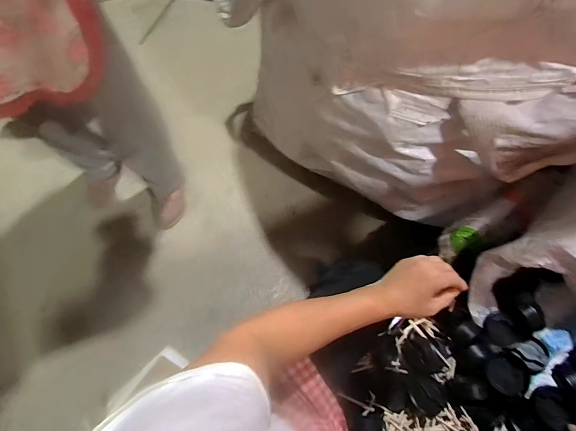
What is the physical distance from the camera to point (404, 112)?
0.622 m

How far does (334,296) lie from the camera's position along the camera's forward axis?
16.87 inches

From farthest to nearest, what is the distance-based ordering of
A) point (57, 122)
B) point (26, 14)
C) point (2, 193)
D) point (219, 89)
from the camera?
point (219, 89), point (2, 193), point (57, 122), point (26, 14)

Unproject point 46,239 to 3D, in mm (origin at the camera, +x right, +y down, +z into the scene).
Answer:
(-652, 65, 899)

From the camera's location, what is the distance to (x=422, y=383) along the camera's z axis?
0.674m

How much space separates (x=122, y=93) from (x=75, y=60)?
23.4 cm

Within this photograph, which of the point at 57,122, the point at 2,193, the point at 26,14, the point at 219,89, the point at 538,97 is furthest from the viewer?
the point at 219,89

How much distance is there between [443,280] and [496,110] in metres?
0.330

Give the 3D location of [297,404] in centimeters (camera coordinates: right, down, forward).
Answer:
(1.3, 26.1, 45.8)

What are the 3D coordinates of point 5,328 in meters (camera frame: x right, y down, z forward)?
(-0.685, 0.275, 0.807)

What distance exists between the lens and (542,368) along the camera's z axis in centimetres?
65.4

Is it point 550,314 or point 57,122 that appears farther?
point 57,122

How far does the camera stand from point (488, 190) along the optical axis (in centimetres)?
85.5

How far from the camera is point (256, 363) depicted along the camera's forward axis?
13.79 inches

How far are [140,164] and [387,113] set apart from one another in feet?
2.205

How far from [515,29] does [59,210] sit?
3.578 ft

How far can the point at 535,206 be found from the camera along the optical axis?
0.816 m

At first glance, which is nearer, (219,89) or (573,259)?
(573,259)

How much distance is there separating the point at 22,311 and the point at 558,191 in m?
1.322

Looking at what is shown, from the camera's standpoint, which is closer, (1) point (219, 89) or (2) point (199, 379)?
(2) point (199, 379)

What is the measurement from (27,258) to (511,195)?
4.089 feet

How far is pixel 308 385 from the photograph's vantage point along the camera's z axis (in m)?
0.461

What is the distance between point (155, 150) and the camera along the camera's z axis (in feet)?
2.995
